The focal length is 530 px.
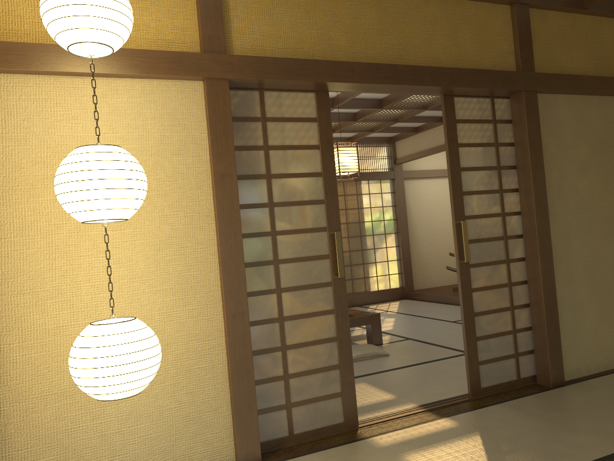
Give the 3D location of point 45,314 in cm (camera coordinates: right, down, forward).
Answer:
(-133, 43, 270)

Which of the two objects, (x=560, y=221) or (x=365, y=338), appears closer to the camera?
(x=560, y=221)

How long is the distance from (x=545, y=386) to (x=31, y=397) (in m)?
3.46

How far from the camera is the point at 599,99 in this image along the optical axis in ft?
14.4

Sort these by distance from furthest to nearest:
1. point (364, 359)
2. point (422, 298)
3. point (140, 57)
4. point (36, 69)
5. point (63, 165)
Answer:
point (422, 298), point (364, 359), point (140, 57), point (36, 69), point (63, 165)

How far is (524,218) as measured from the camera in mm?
4080

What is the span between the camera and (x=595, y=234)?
4.30 meters

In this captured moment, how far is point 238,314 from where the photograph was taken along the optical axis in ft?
10.00

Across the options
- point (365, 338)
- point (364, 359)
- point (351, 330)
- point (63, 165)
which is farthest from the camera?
point (351, 330)

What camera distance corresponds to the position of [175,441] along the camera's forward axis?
292 centimetres

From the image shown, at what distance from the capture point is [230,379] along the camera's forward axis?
3014 millimetres

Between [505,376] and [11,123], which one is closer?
[11,123]

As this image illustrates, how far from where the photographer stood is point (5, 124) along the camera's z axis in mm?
2672

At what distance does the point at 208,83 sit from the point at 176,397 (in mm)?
1775

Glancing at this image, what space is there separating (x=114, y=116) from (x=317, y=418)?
7.19 ft

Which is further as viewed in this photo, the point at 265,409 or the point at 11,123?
the point at 265,409

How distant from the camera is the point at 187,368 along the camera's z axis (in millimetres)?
2968

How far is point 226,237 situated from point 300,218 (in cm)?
58

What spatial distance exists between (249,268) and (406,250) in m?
6.89

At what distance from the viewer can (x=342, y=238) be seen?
939cm

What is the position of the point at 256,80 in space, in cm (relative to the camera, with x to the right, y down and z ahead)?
(-30, -89, 317)

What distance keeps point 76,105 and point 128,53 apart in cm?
39

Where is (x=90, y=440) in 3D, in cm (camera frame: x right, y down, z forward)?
(-112, 108, 275)
